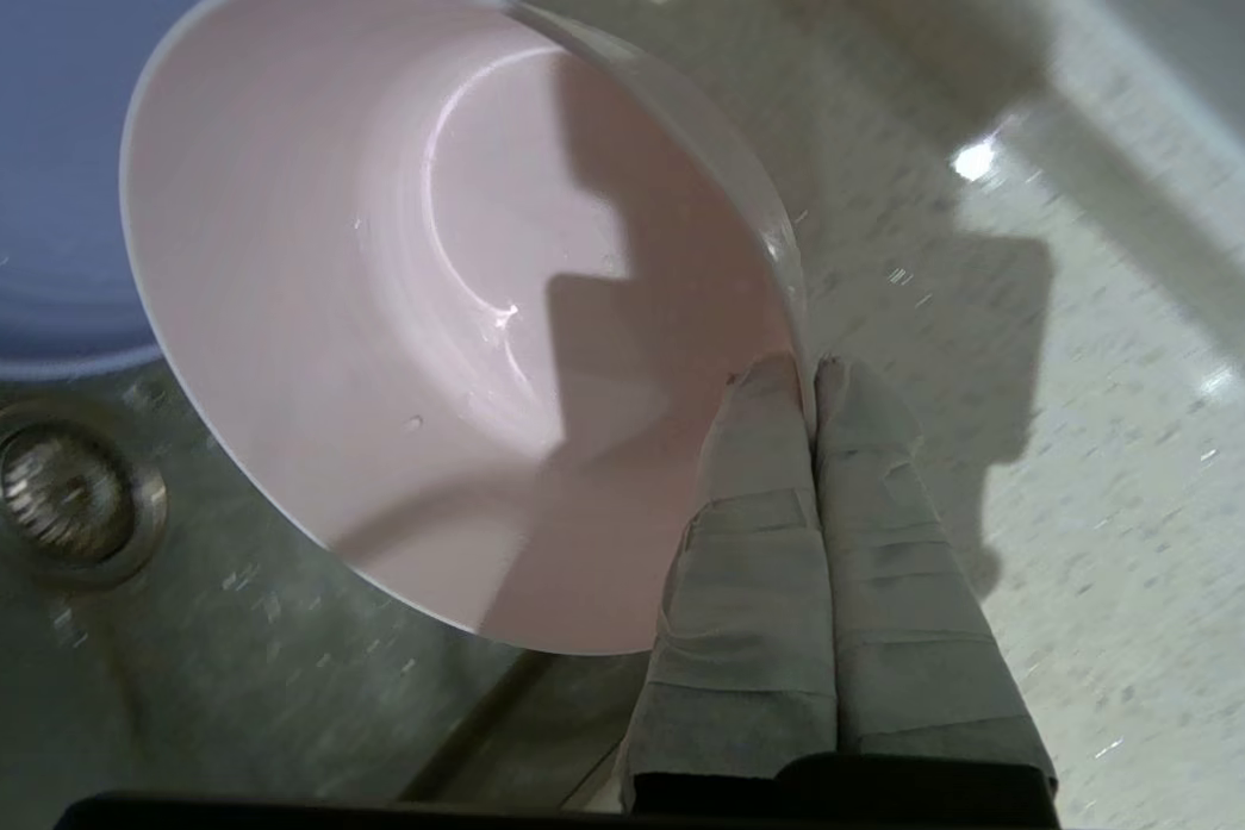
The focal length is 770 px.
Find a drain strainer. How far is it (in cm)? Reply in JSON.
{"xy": [70, 498], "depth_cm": 45.2}
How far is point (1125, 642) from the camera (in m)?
0.220
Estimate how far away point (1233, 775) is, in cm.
22.2
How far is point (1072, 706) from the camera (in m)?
0.225
